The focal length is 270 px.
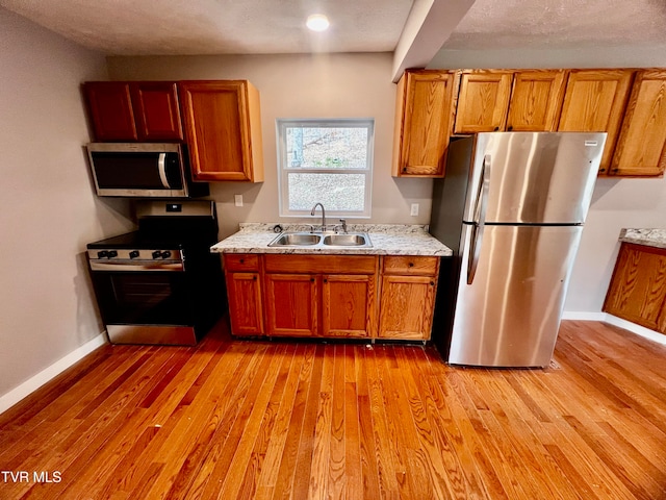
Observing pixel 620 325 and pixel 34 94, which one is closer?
pixel 34 94

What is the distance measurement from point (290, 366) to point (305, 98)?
7.62ft

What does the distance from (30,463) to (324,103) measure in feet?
9.97

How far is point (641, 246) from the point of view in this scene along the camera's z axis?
2434 millimetres

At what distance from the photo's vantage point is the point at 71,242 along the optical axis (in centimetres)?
209

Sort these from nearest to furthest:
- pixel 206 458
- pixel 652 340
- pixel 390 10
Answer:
1. pixel 206 458
2. pixel 390 10
3. pixel 652 340

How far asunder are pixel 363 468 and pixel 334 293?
3.76 feet

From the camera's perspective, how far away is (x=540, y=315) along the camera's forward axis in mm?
1991

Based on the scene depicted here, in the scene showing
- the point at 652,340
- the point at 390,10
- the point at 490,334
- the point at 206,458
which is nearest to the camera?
the point at 206,458

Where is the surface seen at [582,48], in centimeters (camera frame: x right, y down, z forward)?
(206, -167, 222)

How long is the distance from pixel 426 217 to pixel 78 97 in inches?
122

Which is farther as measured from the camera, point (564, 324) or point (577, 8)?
point (564, 324)

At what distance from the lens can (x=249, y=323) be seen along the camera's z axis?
2338 millimetres

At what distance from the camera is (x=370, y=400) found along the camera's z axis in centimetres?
180

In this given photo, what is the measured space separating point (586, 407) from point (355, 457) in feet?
5.15

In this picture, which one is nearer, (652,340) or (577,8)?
(577,8)

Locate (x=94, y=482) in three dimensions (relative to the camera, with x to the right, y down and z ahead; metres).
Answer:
(-1.16, 1.13, 1.30)

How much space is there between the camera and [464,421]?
5.41 feet

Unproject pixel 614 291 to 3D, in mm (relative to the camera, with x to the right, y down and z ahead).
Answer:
(2773, 405, 2641)

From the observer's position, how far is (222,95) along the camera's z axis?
2141 mm

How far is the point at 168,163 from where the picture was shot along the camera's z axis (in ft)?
7.16

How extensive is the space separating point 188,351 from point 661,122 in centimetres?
413

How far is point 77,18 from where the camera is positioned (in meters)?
1.79
